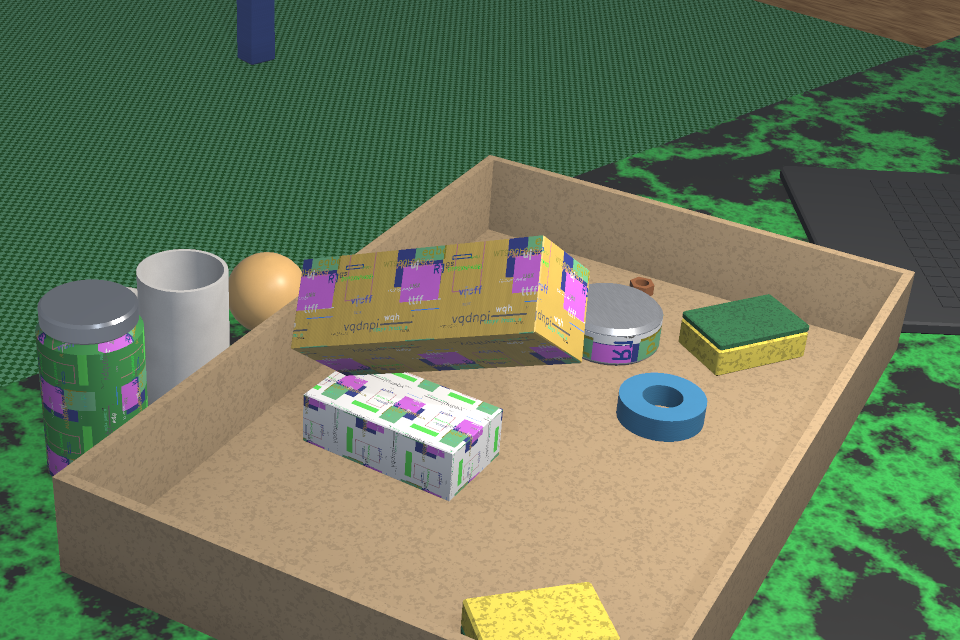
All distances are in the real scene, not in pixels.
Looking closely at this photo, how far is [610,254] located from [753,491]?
1.144 ft

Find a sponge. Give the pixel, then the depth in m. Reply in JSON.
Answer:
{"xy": [743, 334], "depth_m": 1.257}

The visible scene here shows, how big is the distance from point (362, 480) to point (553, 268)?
0.712 feet

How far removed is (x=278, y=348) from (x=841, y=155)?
0.78 m

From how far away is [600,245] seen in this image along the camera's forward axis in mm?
1408

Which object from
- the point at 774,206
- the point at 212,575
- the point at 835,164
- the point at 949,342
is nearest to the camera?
the point at 212,575

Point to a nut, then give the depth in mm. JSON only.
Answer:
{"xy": [643, 285], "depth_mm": 1374}

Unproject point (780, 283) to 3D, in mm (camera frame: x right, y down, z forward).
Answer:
(261, -32, 1338)

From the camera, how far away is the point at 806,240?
149.0cm

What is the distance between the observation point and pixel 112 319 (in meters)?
1.01

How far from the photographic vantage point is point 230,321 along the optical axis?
4.220ft

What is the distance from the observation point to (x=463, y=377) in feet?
4.03

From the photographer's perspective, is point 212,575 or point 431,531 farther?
point 431,531

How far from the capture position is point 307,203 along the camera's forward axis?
288.9 cm

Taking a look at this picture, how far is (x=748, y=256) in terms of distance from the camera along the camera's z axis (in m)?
1.34

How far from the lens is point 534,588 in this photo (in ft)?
3.32

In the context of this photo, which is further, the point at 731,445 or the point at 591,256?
the point at 591,256

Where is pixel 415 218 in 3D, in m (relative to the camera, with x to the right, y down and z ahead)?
(-0.055, -0.086, 1.308)

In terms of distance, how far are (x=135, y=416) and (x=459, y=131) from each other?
225.9cm
